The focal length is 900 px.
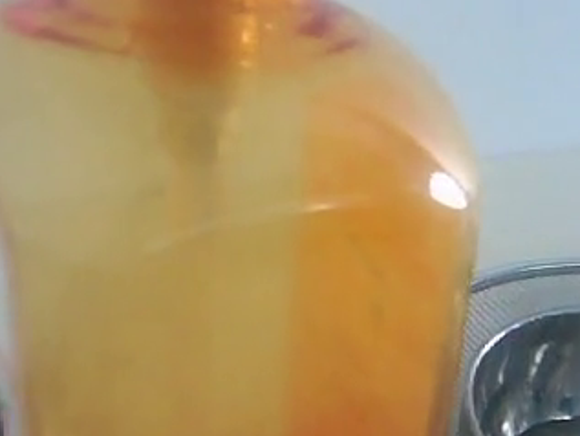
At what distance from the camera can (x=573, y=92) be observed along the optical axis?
2.085 feet

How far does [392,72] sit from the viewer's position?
22.79 inches

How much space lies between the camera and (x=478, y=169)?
1.999 ft

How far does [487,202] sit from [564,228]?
0.05m

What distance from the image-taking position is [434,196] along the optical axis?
1.783 feet

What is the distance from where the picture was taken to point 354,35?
1.859 feet

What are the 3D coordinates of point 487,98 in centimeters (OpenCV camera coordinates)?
(13.7, -8.3, 61.6)

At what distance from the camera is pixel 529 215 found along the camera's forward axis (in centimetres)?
54.7

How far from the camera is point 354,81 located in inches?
22.19

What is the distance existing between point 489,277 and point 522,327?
0.03 metres

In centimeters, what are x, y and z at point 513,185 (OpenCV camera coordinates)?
(14.8, -2.2, 58.7)

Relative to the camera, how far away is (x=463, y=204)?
1.784ft

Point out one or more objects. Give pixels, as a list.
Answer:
- bottle (229,348)

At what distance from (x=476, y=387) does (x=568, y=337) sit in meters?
0.04
